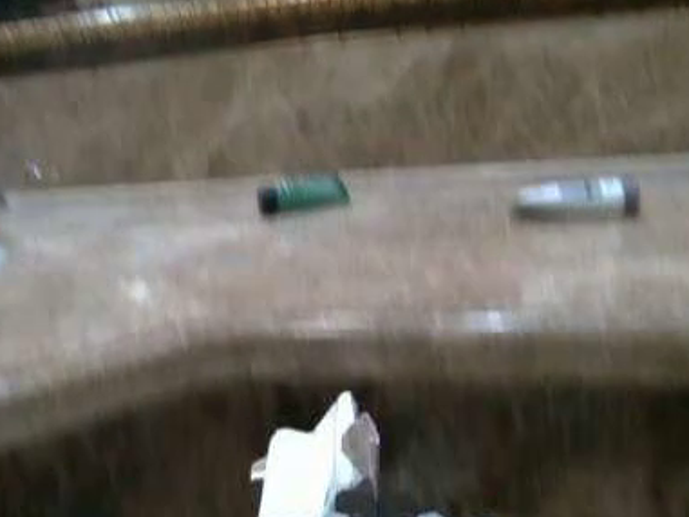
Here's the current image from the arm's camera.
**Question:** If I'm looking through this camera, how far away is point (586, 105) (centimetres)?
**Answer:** 69.9 cm.

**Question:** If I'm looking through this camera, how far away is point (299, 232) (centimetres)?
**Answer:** 59.0 cm.

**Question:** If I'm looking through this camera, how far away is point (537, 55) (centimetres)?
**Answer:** 70.0 cm.

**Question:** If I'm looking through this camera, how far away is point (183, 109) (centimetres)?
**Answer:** 79.8 cm.

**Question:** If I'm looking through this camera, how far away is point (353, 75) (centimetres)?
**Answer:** 74.6 cm.

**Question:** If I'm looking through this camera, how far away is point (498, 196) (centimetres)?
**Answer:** 63.1 cm.

